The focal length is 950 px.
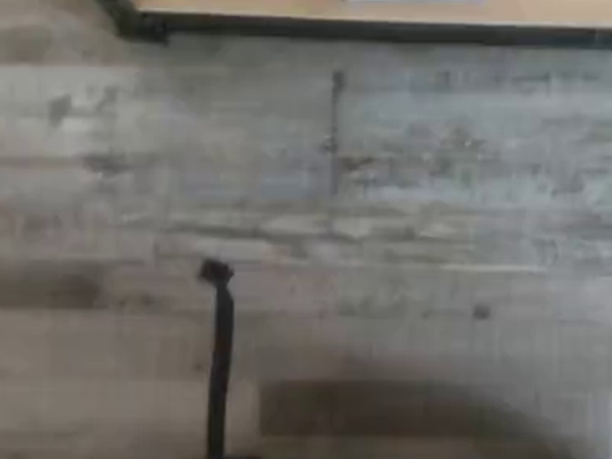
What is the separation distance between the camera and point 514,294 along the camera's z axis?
3.095 feet

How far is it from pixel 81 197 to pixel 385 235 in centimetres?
31.2

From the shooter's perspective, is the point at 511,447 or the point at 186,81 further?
the point at 186,81

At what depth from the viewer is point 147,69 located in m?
1.009

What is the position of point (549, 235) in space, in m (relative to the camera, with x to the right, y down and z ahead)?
(0.243, 0.006, 0.946)

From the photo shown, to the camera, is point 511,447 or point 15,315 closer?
point 511,447

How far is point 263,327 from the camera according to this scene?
3.179ft

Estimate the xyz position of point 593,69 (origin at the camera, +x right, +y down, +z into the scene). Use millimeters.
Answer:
(289, -161, 959)

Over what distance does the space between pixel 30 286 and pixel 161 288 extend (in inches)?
5.21

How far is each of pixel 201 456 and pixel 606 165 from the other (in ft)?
1.643

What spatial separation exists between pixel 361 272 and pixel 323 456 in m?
0.189

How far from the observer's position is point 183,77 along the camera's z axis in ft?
3.294

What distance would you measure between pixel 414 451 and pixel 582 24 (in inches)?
17.38

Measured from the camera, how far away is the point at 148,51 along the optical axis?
1011 millimetres

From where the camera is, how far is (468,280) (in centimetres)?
95.0

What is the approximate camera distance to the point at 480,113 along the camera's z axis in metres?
0.966

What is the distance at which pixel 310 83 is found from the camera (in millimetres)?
989

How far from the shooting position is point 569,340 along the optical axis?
93.2cm

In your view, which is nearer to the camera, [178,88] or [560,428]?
[560,428]

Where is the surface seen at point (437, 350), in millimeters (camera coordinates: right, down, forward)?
(132, 121, 946)

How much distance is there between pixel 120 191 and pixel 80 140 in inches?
2.61
